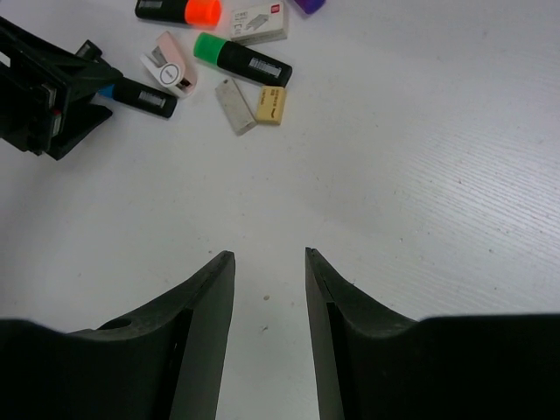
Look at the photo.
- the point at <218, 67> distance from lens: 350 millimetres
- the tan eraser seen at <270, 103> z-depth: 314 millimetres
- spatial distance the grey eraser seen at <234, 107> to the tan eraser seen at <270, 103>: 36 millimetres
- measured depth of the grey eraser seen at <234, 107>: 326 millimetres
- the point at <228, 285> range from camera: 131 millimetres
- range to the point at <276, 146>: 322 millimetres
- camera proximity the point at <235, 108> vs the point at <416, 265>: the point at <416, 265>
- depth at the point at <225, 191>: 333 millimetres
